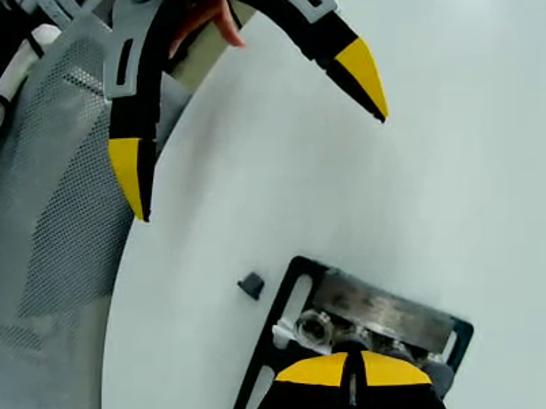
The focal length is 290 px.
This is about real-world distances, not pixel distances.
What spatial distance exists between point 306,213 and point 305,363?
0.428 ft

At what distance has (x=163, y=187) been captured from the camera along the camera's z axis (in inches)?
10.13

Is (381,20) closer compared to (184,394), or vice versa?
(184,394)

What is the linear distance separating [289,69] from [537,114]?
0.788 feet

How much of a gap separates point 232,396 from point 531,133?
0.339 m

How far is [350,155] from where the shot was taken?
0.694 feet

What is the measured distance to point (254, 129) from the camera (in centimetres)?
24.3

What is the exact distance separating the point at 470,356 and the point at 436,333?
0.065m

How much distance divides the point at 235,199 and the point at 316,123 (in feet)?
0.293

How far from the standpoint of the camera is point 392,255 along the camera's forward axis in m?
0.184

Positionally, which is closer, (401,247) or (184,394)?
(401,247)

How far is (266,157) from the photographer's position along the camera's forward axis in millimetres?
232

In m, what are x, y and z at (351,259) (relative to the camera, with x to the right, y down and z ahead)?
(0.054, 0.038, 0.192)

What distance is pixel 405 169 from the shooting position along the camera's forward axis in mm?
196

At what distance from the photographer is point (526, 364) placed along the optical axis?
4.99 inches

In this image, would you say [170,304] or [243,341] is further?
[170,304]

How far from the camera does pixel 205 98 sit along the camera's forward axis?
272 millimetres

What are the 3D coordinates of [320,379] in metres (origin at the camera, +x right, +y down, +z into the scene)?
(0.012, 0.055, 0.078)

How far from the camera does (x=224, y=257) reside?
0.221 metres

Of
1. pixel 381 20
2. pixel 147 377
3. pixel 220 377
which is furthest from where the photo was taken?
pixel 381 20

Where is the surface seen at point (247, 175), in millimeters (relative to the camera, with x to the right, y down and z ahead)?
(-21, -23, 233)

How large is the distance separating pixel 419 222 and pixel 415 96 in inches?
4.32

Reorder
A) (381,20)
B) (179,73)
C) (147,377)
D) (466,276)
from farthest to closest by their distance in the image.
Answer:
(179,73) → (381,20) → (147,377) → (466,276)
